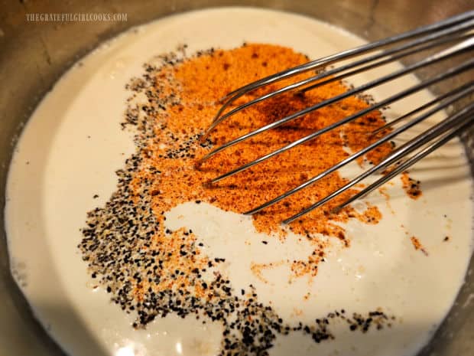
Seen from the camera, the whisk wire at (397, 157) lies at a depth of 0.23 metres.
